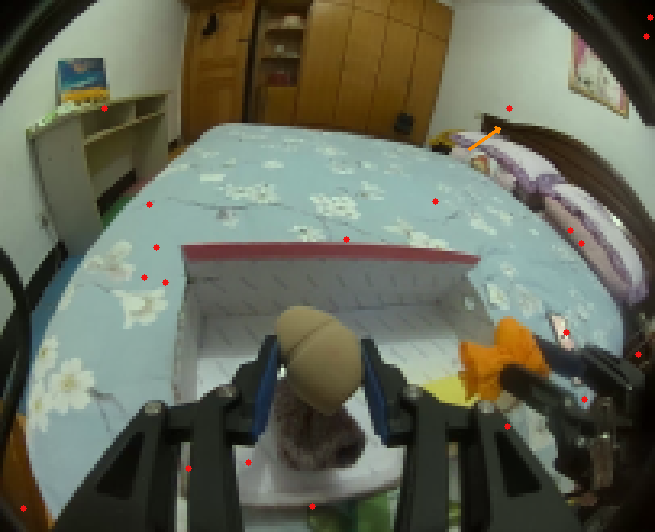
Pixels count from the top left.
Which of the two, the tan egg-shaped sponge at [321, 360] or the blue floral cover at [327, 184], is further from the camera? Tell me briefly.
The farther one is the blue floral cover.

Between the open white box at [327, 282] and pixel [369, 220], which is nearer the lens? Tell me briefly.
Should be the open white box at [327, 282].

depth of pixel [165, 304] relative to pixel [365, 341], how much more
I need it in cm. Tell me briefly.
Depth difference is 10.9 cm.

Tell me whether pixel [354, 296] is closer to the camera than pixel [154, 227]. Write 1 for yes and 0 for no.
1

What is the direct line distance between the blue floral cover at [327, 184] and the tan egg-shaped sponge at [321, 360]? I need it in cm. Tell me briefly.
Somewhere around 48.0 cm.

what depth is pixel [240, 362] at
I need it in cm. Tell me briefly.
Roughly 19.9 cm.

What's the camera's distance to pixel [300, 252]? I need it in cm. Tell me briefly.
Its depth is about 18.3 cm.

